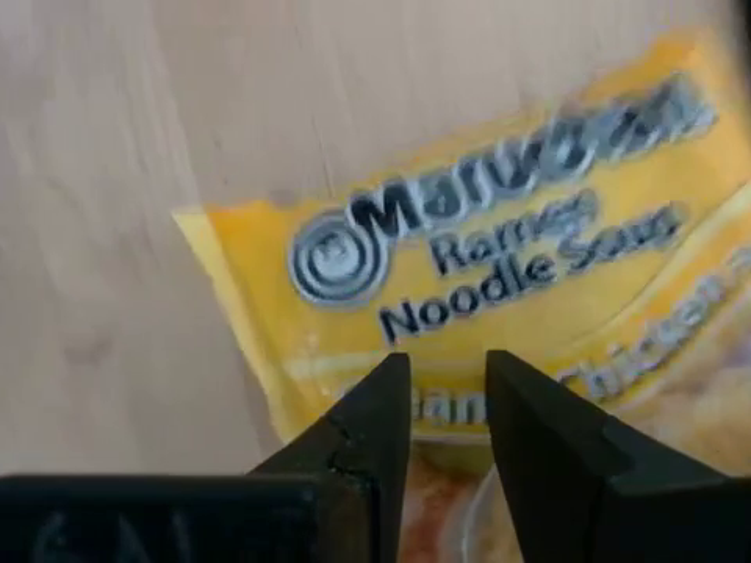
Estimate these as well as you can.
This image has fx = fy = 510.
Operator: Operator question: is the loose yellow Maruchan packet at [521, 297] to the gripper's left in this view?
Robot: No.
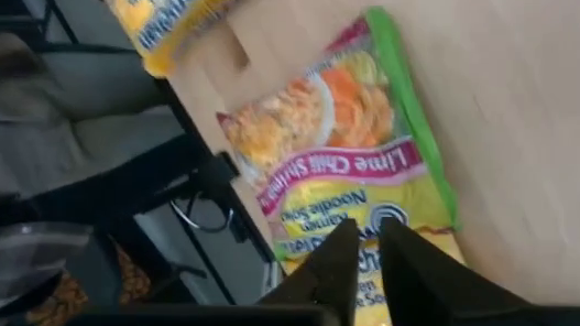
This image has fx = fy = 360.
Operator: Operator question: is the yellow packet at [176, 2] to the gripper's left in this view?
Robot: Yes.
